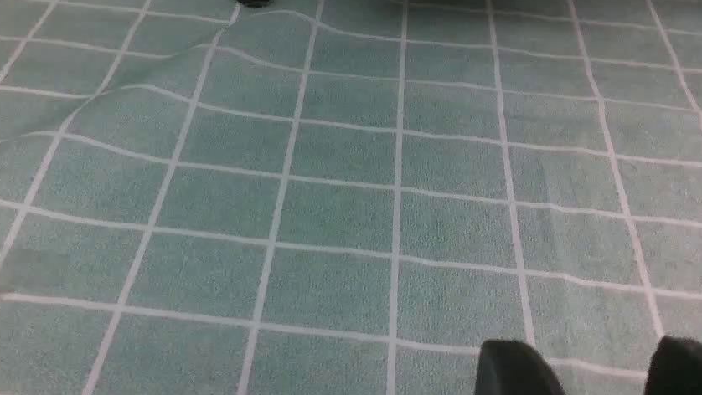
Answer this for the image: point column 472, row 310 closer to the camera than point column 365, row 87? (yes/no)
Yes
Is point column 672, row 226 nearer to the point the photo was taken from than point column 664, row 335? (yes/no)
No
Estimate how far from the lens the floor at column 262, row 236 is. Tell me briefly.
That's 0.294 m.
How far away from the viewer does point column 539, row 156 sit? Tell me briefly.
About 0.348 m.
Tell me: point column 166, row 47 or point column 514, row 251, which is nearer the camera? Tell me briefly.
Point column 514, row 251 is the nearer one.
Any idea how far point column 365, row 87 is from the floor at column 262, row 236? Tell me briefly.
Approximately 0.114 m.
